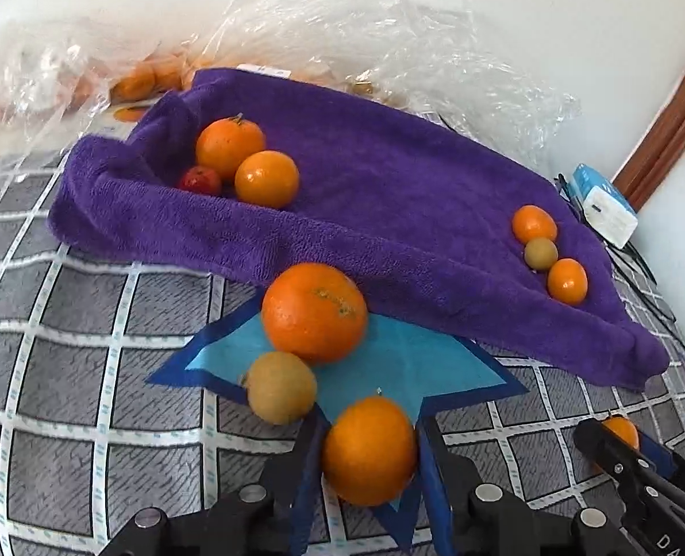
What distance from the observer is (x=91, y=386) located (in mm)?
103

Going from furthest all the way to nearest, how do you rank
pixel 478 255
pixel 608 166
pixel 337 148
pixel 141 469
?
pixel 608 166
pixel 337 148
pixel 478 255
pixel 141 469

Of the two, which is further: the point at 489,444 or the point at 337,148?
the point at 337,148

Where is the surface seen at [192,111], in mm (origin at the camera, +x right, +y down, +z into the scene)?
(-95, -109, 193)

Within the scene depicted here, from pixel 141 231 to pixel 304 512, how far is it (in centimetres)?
13.0

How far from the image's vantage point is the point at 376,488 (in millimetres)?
91

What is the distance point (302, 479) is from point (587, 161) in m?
0.662

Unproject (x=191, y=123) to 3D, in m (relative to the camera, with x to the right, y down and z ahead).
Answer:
(-0.094, -0.099, 0.191)

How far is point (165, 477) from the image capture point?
91mm

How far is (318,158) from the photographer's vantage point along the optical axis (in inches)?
9.70

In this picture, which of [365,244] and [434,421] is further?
[365,244]

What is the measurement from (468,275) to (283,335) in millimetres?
85

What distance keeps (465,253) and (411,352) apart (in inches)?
3.72

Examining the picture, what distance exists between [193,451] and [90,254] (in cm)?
10.9

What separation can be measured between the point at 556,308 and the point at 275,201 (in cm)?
15.7

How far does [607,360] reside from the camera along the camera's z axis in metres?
0.176

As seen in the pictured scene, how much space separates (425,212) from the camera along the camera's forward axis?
0.237 meters

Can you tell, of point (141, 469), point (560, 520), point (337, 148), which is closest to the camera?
point (560, 520)

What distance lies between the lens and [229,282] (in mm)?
155

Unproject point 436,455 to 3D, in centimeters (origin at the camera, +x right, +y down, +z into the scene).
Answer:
(2.6, 4.8, 8.6)

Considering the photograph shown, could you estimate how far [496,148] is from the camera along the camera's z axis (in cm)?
37.9

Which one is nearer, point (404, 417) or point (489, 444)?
point (404, 417)

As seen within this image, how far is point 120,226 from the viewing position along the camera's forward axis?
13.6cm
